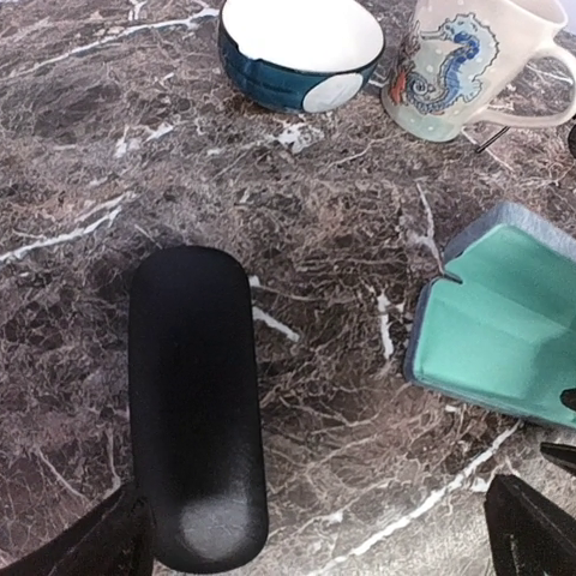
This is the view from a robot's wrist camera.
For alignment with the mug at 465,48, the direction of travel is right.
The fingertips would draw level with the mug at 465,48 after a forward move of 19.0 centimetres.
